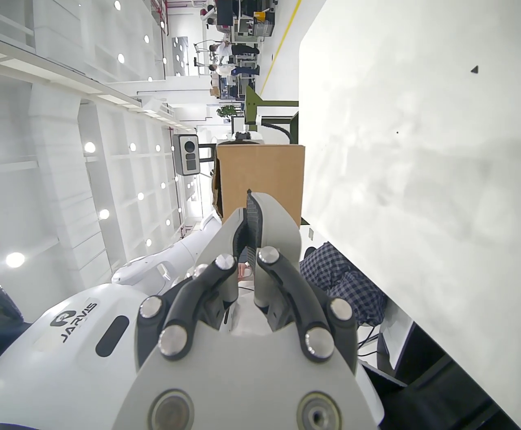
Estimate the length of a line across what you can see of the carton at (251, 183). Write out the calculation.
True size ≈ 7.6 cm
Edges: (221, 183), (303, 185)
Apparent size = √((303 - 221)² + (185 - 183)²) = 82 px
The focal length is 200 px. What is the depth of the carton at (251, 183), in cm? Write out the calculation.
Depth = focal length · true size / apparent size = 200 · 7.6 / 82 = 18.5 cm
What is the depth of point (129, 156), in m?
5.078
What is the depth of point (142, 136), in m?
5.749
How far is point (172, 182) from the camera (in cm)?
728.3
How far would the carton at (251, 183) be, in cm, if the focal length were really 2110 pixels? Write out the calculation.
Depth = focal length · true size / apparent size = 2110 · 7.6 / 82 = 195.6 cm
